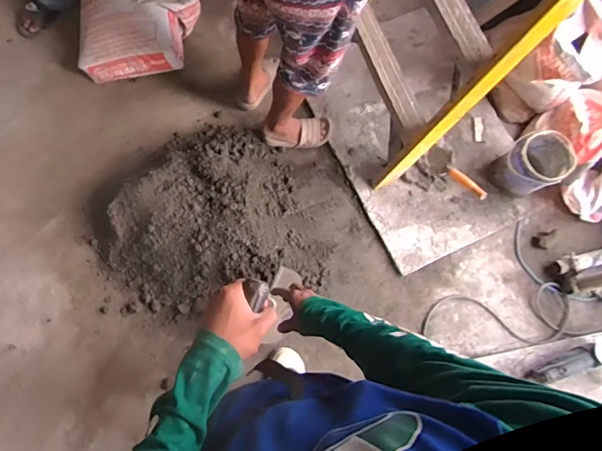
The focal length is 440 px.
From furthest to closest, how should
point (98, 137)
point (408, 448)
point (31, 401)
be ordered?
point (98, 137)
point (31, 401)
point (408, 448)

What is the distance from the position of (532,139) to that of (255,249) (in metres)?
1.010

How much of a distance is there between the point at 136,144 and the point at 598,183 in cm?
157.4

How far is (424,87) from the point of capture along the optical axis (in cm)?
175.1

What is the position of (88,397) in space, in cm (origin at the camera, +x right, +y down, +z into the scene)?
(-64.4, 52.0, 129.4)

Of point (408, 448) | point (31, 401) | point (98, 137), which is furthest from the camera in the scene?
point (98, 137)

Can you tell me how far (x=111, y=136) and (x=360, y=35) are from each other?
2.995 ft

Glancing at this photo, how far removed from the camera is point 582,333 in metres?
1.549

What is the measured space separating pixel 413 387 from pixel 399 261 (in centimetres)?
101.3

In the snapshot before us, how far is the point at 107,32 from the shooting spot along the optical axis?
141.4 cm

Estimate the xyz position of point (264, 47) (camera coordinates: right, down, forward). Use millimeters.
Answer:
(-117, -556, 1355)

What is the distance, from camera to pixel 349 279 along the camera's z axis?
149.9 cm

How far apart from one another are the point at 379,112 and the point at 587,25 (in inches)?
26.43

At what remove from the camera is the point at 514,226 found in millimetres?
1614

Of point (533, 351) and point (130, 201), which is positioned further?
point (533, 351)

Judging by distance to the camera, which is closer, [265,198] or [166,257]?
[166,257]

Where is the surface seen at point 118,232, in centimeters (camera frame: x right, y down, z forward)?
(-58.7, 2.3, 137.3)

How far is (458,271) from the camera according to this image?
156.2 cm

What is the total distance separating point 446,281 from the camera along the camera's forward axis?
5.084 feet

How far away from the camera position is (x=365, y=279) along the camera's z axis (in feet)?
4.952

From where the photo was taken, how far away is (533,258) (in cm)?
159.8

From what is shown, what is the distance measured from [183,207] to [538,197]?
1234 millimetres
